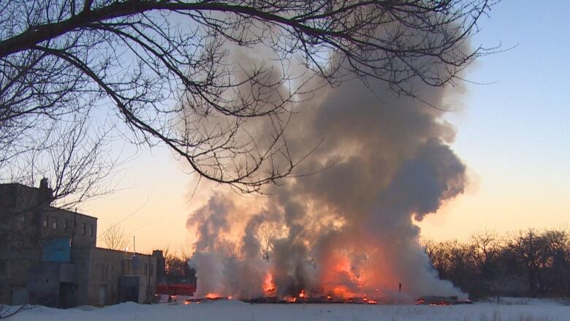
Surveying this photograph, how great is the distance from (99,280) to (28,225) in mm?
46024

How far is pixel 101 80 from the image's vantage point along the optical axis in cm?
659

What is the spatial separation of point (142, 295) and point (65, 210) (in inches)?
1831

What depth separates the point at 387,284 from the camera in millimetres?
61531

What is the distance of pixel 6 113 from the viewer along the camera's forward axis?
300 inches

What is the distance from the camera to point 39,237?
8039 millimetres

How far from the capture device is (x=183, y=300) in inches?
2312

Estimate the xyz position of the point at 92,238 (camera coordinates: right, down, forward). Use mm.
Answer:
(-20842, 8463, 69062)

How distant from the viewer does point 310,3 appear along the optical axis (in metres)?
5.91

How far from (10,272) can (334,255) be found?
1933 inches

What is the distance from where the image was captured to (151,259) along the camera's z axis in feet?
215

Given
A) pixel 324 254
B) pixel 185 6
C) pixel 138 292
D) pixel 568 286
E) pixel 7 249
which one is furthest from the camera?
pixel 568 286

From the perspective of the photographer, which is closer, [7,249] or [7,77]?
[7,77]

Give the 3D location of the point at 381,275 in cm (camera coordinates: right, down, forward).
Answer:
(939, 1113, 6188)

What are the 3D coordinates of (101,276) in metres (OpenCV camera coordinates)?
(-14.94, 9.48, 52.06)

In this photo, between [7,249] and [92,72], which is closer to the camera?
[92,72]

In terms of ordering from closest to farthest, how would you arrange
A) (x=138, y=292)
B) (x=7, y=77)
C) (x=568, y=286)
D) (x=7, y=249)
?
(x=7, y=77) → (x=7, y=249) → (x=138, y=292) → (x=568, y=286)

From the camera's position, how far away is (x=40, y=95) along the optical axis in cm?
745

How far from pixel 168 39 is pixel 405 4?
2411mm

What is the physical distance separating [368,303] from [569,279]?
3809 centimetres

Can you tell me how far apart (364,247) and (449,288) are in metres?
8.91

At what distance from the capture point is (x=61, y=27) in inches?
222

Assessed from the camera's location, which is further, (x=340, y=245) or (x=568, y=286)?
(x=568, y=286)
